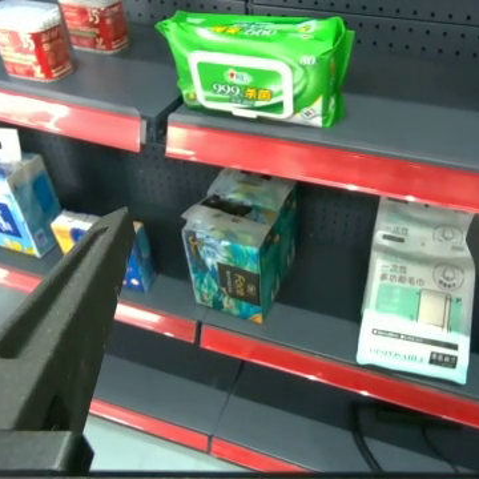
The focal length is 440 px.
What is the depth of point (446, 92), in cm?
56.9
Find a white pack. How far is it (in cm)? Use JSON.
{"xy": [421, 284], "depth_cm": 72.5}
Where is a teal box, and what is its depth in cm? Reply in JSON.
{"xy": [7, 186], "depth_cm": 75.2}
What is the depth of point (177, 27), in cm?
45.1
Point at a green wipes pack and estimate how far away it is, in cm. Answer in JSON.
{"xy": [261, 64], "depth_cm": 43.9}
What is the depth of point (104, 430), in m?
1.075
